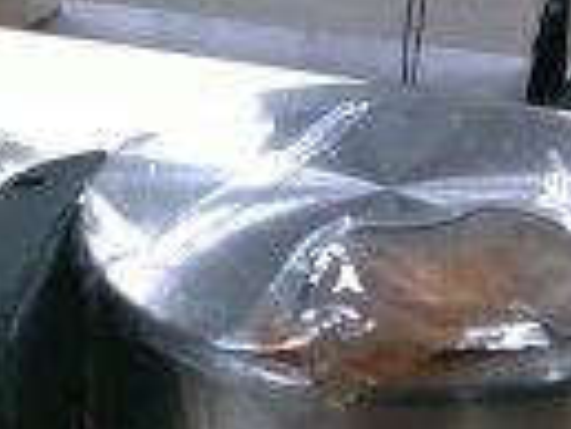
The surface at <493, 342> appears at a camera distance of 7.0 centimetres.
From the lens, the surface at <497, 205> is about 8.7 centimetres away.
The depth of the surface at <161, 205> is 8.7 centimetres.
